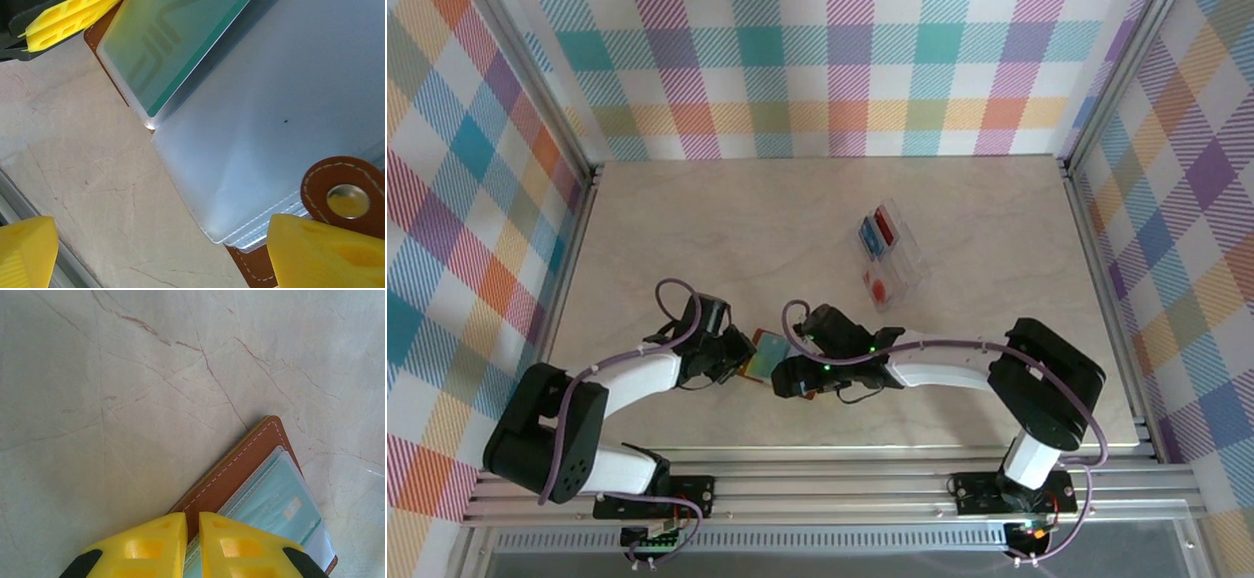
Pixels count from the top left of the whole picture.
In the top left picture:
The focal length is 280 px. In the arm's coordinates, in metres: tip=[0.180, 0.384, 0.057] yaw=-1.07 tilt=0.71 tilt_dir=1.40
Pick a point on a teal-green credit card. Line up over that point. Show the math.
Teal-green credit card: pixel (182, 23)
Spot straight below the gripper: (201, 204)
Offset right in the picture ≈ -0.007 m
Offset up in the picture ≈ 0.077 m
Picture right, in the arm's axes = (cos(yaw), sin(yaw)) = (cos(-1.07), sin(-1.07)) = (0.480, -0.877)
Picture up, in the arm's axes = (-sin(yaw), cos(yaw)) = (0.877, 0.480)
Move = offset right × picture right + offset up × picture up = -0.007 × (0.480, -0.877) + 0.077 × (0.877, 0.480) = (0.064, 0.043) m
Target = tip + move = (0.180, 0.384) + (0.064, 0.043) = (0.244, 0.427) m
Distance to move = √(0.064² + 0.043²) = 0.077 m
Lined up before the move (within 0.02 m)? 0.077 ≥ 0.02, so no
